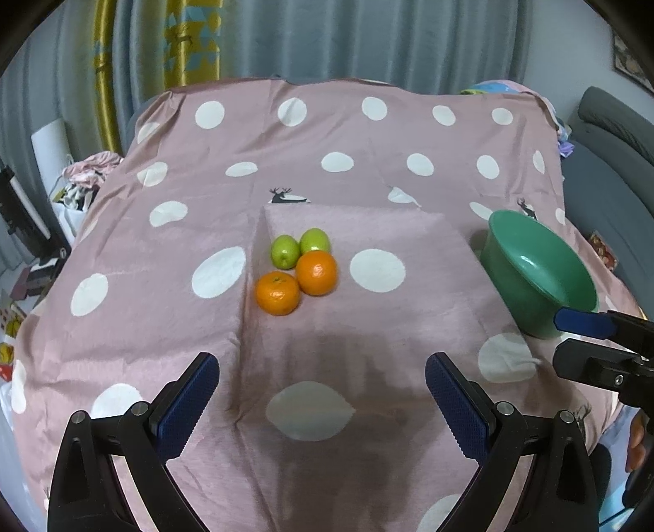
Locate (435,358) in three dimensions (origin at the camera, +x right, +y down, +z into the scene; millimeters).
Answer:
(48, 40, 99)

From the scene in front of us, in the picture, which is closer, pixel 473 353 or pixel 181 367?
pixel 181 367

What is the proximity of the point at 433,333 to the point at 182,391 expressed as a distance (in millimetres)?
234

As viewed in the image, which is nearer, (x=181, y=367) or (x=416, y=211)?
(x=181, y=367)

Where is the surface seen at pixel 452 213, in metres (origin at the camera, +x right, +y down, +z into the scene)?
(0.234, -0.100, 0.429)

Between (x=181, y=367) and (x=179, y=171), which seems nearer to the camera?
(x=181, y=367)

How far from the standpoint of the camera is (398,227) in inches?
13.79

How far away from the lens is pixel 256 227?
30.3 centimetres

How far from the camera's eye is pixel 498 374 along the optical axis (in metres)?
0.191

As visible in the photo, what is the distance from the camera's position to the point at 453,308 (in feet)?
0.840

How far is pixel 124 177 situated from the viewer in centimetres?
38.8

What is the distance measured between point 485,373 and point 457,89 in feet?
4.218

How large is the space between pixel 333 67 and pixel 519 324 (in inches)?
39.80

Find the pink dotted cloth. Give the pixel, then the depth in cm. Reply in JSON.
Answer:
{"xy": [367, 184], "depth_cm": 46.8}

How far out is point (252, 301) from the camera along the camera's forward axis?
0.233 m

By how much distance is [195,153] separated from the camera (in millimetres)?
475

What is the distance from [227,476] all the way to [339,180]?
1.566ft

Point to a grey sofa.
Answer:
(615, 134)

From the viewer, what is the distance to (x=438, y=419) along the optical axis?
152 millimetres
